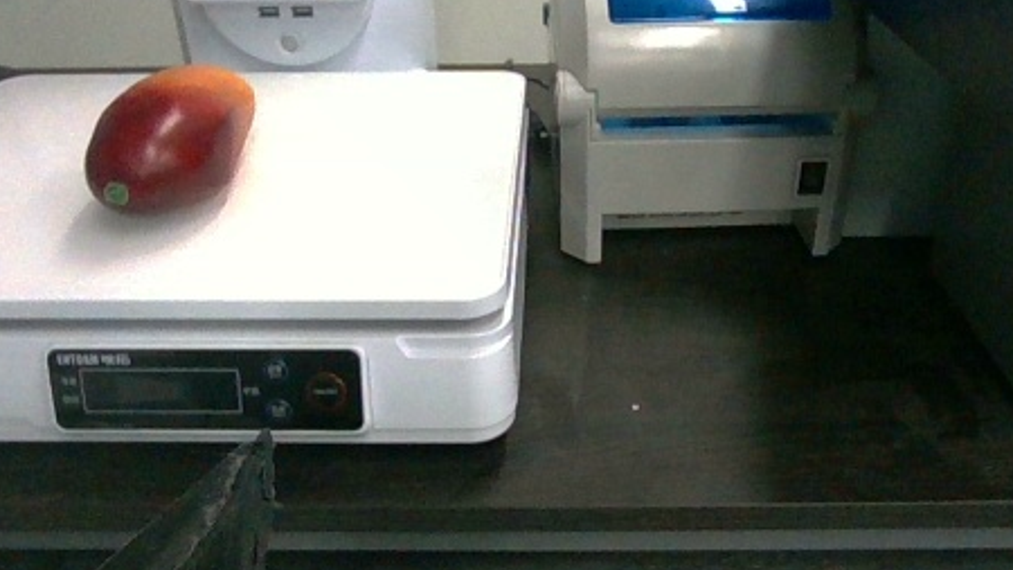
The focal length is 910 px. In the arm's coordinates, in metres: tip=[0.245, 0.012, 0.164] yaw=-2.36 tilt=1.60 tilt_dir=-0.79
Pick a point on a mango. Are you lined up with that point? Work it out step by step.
Mango: pixel (167, 138)
Spot straight below the gripper: below the picture
Error right in the picture ≈ -0.180 m
Error up in the picture ≈ 0.294 m
Picture right, in the arm's axes = (cos(yaw), sin(yaw)) = (cos(-2.36), sin(-2.36)) = (-0.710, -0.704)
Picture up, in the arm's axes = (-sin(yaw), cos(yaw)) = (0.704, -0.710)
Move = error right * picture right + error up * picture up = -0.180 * (-0.710, -0.704) + 0.294 * (0.704, -0.710) = (0.335, -0.082) m
Goal = tip + move = (0.245, 0.012) + (0.335, -0.082) = (0.580, -0.070) m
Distance to move = sqrt(0.335^2 + (-0.082)^2) = 0.345 m
Lined up (within 0.02 m)? 0.345 >= 0.02, so no
